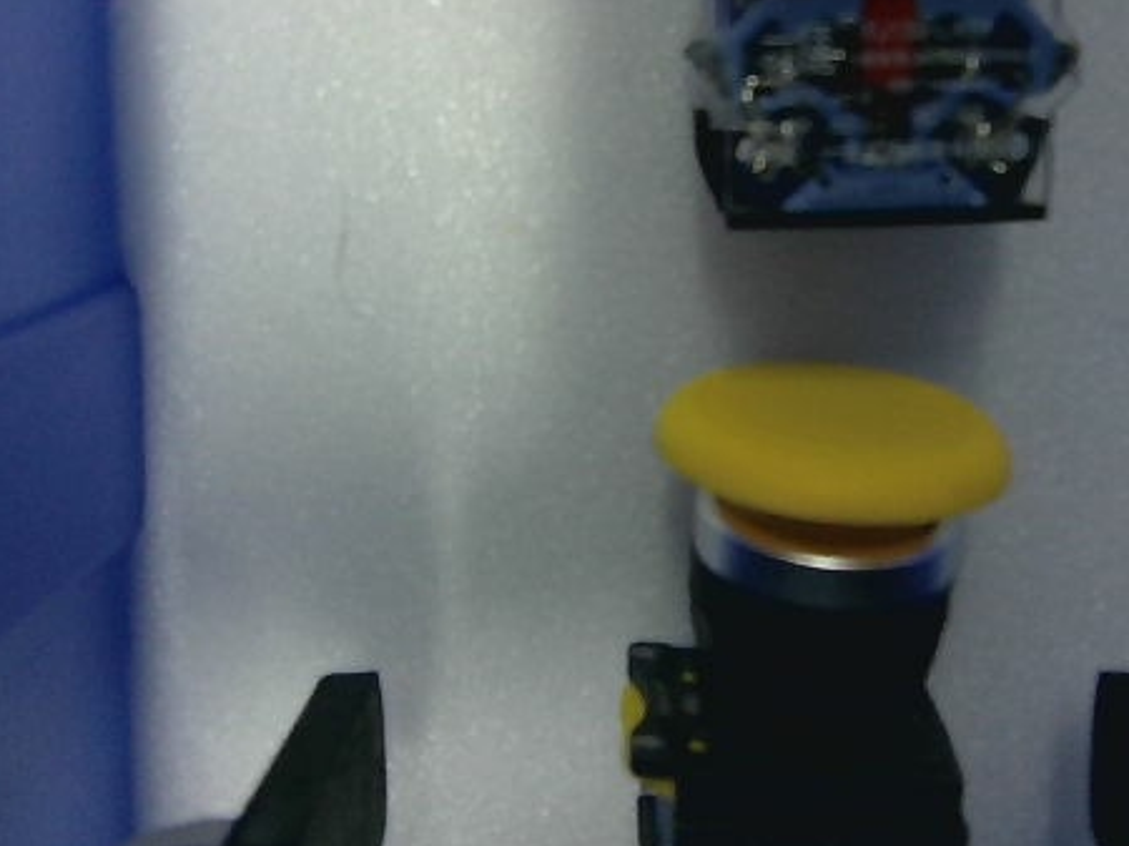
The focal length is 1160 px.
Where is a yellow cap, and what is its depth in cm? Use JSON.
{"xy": [799, 443], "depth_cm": 12.6}
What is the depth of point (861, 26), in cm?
11.1
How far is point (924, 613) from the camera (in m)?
0.125
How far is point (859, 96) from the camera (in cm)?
11.3
